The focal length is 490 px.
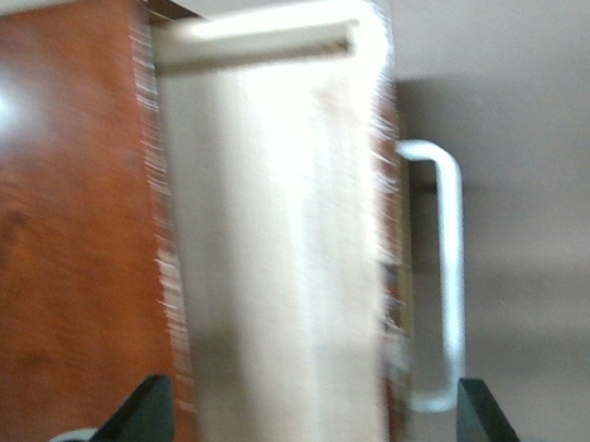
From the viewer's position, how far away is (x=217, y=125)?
0.304 metres

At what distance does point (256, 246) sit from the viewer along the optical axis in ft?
1.029

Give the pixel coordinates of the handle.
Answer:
[445, 276]

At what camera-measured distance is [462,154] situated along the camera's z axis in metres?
0.412

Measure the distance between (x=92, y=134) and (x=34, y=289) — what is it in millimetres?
105

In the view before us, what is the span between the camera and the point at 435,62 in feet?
1.337

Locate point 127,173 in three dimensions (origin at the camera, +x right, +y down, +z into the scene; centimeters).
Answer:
(-9.1, -2.6, 26.9)

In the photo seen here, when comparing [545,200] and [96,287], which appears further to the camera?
[545,200]

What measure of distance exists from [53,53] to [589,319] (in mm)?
438

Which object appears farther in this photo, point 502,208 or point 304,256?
point 502,208

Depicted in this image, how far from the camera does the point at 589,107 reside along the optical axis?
378 millimetres

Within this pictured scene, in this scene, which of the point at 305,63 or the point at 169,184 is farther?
the point at 305,63

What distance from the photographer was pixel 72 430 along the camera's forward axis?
0.309 meters

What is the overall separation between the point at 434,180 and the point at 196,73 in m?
0.224

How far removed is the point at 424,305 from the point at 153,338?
0.838 feet

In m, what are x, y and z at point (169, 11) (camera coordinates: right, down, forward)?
(-0.071, -0.119, 0.281)

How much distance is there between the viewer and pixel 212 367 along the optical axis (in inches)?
13.08

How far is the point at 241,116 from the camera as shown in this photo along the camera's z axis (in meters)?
0.303
